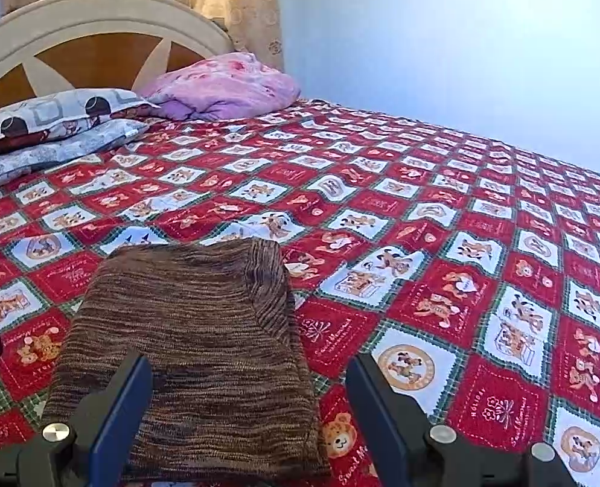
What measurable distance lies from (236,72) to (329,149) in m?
0.678

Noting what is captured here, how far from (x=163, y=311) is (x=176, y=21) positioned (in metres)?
1.503

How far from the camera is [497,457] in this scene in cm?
7.4

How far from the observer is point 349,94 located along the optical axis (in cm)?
236.5

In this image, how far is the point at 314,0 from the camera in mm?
2182

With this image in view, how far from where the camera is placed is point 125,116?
97.5 cm

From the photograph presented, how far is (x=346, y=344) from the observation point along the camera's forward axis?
1.063 ft

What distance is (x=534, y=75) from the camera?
1.716 metres

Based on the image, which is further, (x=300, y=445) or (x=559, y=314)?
(x=559, y=314)

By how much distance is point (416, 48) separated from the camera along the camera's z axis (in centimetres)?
202.4

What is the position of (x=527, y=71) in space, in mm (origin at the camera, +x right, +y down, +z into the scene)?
(1383, -1014, 1729)

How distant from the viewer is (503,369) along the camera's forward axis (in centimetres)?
29.4

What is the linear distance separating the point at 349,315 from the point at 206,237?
0.739ft

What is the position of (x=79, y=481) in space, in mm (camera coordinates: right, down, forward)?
(-46, 52, 57)

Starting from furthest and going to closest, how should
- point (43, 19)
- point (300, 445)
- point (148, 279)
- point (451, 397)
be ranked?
point (43, 19)
point (148, 279)
point (451, 397)
point (300, 445)

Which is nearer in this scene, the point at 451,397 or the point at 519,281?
the point at 451,397

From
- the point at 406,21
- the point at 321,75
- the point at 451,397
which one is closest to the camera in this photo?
the point at 451,397

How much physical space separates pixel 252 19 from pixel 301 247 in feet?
5.756

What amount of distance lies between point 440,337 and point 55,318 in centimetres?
38.1

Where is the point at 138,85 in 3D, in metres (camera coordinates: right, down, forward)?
(-0.625, -0.647, 1.293)

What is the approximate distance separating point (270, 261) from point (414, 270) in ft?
0.618

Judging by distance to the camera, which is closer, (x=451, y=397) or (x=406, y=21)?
(x=451, y=397)

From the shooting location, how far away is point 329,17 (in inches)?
86.41
